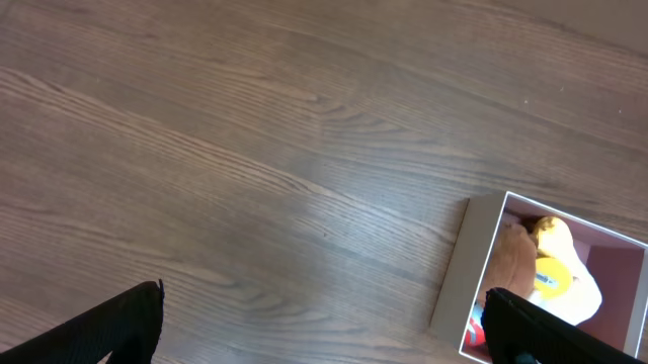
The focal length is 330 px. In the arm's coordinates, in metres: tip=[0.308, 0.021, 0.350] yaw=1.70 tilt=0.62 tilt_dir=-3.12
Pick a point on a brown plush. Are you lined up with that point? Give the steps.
Brown plush: at (509, 274)
Where the gripper would land if lowered vertically: (305, 248)
Error right in the picture ≈ 0.237 m
Error up in the picture ≈ -0.025 m
Picture right, in the arm's axes = (cos(yaw), sin(yaw)) = (cos(1.70), sin(1.70)) = (-0.129, 0.992)
Picture up, in the arm's axes = (-sin(yaw), cos(yaw)) = (-0.992, -0.129)
Move = error right × picture right + error up × picture up = 0.237 × (-0.129, 0.992) + (-0.025) × (-0.992, -0.129) = (-0.006, 0.238) m
Goal = tip + move = (0.308, 0.021) + (-0.006, 0.238) = (0.302, 0.259) m
Length of the move = √((-0.006)² + 0.238²) = 0.238 m
Lined up (within 0.02 m)? 0.238 ≥ 0.02, so no
